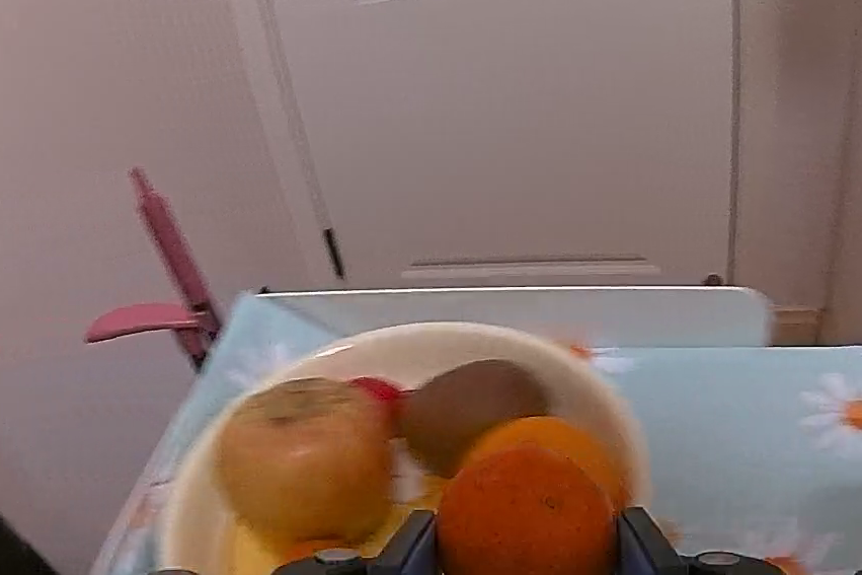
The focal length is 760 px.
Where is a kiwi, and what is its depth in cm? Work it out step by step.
Pixel: (467, 400)
Opposite edges: (409, 447), (527, 370)
Span in the image = sqrt((527 - 409)^2 + (447 - 370)^2) = 141 px
Actual span ≈ 6.1 cm
Depth = focal length * actual span / span in the image = 760 * 6.1 / 141 = 32.9 cm
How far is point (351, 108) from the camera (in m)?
1.257
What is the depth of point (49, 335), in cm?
77.5
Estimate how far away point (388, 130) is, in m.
1.279
